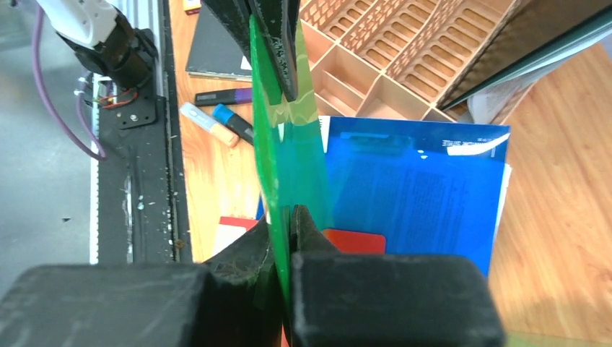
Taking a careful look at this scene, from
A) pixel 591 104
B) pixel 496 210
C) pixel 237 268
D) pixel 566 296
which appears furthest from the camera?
pixel 591 104

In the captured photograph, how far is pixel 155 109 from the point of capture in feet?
1.747

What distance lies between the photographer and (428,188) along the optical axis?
0.397 meters

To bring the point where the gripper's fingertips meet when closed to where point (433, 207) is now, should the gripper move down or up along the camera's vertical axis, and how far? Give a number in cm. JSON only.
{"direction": "down", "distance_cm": 2.7}

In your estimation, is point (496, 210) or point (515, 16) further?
point (515, 16)

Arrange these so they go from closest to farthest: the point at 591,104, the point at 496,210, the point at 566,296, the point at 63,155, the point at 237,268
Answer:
the point at 237,268
the point at 496,210
the point at 566,296
the point at 591,104
the point at 63,155

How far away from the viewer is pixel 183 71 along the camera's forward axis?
0.558 meters

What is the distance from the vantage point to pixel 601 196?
0.432 metres

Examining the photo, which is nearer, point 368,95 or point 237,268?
point 237,268

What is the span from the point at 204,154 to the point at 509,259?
1.561 ft

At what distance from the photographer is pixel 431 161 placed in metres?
0.394

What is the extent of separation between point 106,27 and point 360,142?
0.376 meters

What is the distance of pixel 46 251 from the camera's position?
481 millimetres

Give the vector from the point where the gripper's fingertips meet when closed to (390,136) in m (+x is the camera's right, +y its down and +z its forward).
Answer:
(0.122, -0.064, 0.260)

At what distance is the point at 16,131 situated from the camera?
21.68 inches

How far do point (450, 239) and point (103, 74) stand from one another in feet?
1.810

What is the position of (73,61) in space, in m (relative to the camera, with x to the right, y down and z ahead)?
(-0.440, -0.212, 0.587)

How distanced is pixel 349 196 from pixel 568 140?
1.123ft

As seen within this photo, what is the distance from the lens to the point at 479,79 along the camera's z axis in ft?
1.202

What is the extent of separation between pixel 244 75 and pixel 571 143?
0.519 m

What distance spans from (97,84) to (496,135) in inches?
25.50

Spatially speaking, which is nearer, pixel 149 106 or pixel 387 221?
pixel 387 221

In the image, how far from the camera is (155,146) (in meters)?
0.519

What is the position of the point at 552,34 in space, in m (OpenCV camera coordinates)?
(0.224, -0.123, 0.275)

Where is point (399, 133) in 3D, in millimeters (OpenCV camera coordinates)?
(127, -50, 405)

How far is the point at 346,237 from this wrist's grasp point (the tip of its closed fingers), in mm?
285

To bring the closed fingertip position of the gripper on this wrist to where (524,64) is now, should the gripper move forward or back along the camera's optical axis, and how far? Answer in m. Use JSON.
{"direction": "forward", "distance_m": 0.151}
